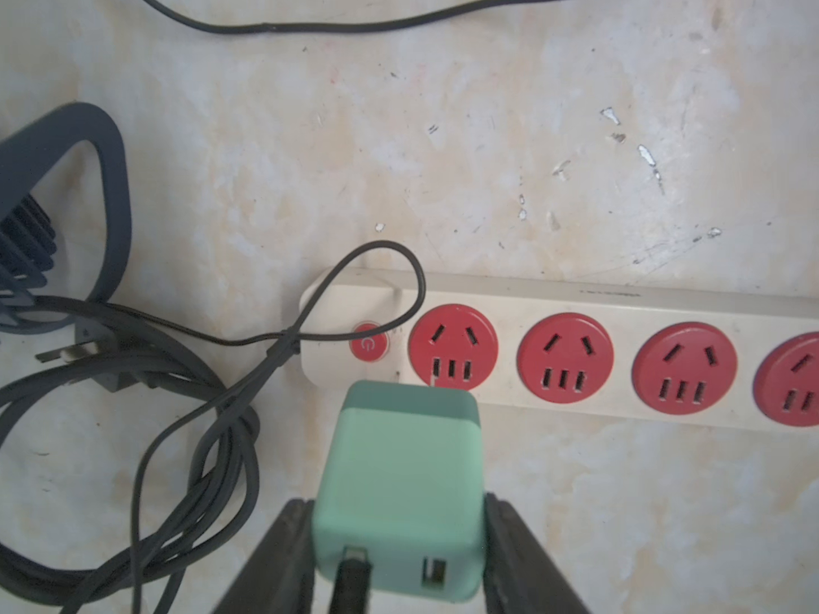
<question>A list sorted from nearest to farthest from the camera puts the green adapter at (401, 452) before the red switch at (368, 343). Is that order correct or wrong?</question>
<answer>Correct</answer>
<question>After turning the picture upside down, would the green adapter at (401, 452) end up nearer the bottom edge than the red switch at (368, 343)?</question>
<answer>No</answer>
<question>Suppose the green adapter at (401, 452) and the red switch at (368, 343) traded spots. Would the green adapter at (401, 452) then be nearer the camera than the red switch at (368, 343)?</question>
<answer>No</answer>
